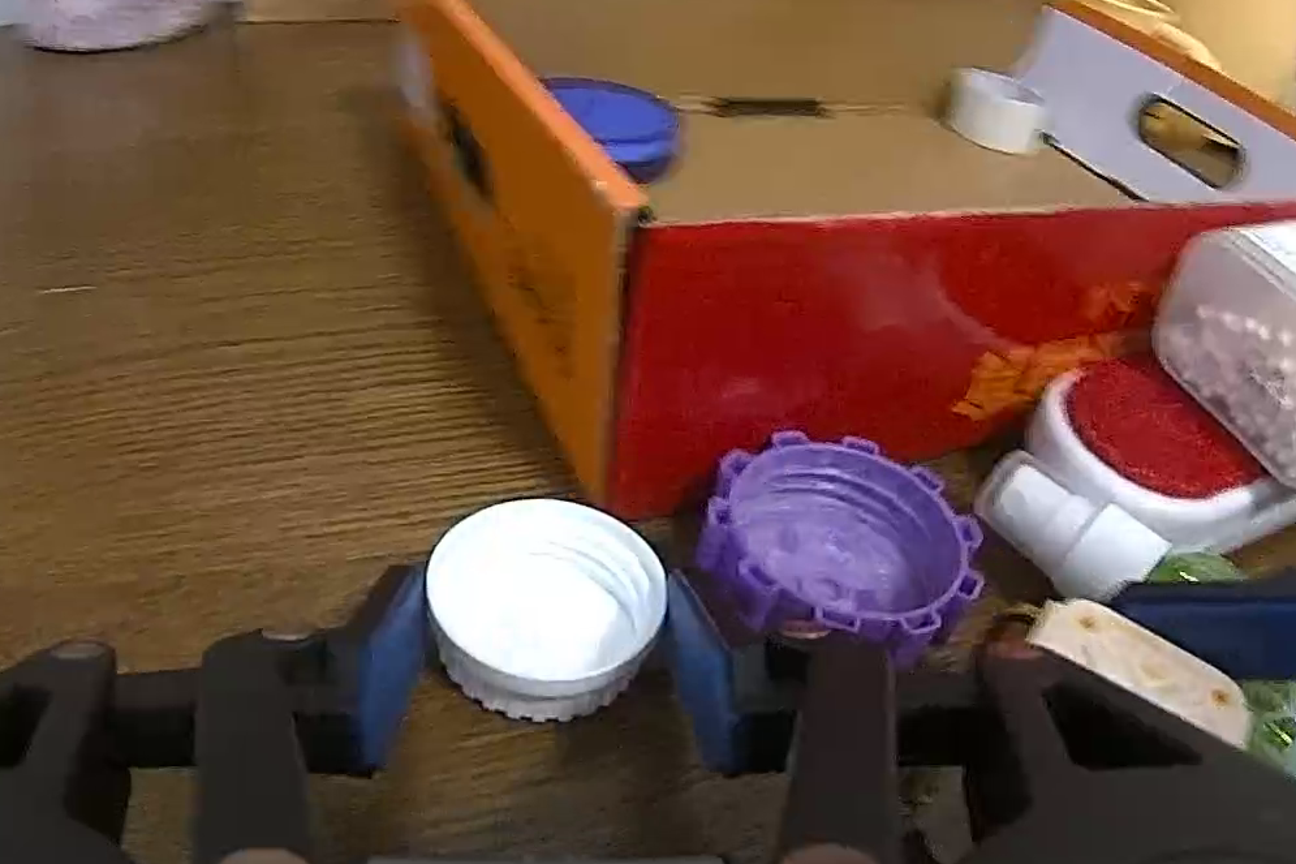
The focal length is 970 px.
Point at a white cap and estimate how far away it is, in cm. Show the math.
Pixel: (543, 596)
Edges: (545, 499), (545, 720)
Size in pixels = 720 - 499 = 221 px
True size ≈ 3.8 cm
Distance from the camera = focal length * true size / size in pixels = 970 * 3.8 / 221 = 16.7 cm
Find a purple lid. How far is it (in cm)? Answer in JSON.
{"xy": [840, 537], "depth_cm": 17.4}
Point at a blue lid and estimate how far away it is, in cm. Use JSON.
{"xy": [637, 130], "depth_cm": 34.0}
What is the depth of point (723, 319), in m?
0.175
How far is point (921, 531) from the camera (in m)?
0.173
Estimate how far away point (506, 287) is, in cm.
23.9
